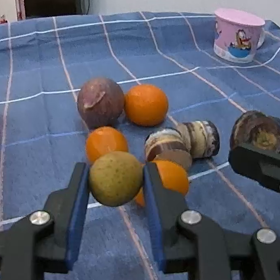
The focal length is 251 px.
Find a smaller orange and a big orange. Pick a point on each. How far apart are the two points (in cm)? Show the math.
Smaller orange: at (106, 143), depth ≈ 19.1 cm
Big orange: at (146, 104), depth ≈ 24.3 cm
Offset in the image plane ≈ 4.8 cm
Depth offset = 24.3 - 19.1 = 5.2 cm
Straight-line distance = sqrt(offset in the image plane^2 + depth offset^2) = sqrt(4.8^2 + 5.2^2) = 7.1 cm
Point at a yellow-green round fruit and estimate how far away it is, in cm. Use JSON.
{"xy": [115, 178], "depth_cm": 10.6}
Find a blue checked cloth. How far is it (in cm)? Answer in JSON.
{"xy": [266, 89], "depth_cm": 32.8}
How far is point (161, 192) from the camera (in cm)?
9.4
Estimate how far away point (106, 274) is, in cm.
12.4
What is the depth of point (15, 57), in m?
0.406
